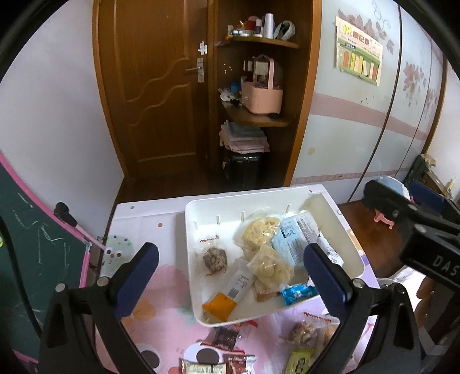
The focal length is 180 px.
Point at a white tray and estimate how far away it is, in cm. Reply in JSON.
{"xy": [190, 259], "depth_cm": 27.3}
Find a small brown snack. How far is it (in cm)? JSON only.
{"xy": [215, 259], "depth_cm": 32.9}
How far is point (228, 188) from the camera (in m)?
1.379
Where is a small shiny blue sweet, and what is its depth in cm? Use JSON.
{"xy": [299, 292], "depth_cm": 27.3}
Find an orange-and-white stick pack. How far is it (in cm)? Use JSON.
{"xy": [230, 293], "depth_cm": 27.9}
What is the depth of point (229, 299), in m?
0.275
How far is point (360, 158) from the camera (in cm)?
100.7
